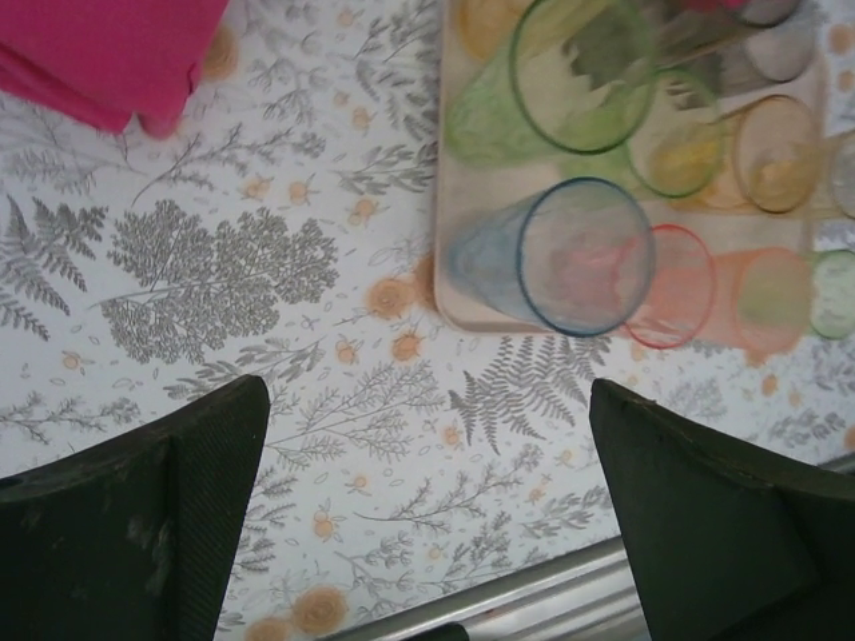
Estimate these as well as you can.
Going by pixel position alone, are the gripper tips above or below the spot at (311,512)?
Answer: above
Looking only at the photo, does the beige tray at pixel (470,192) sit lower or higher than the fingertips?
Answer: higher
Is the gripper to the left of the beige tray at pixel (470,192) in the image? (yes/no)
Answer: yes
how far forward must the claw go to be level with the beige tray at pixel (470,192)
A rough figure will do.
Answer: about 25 cm
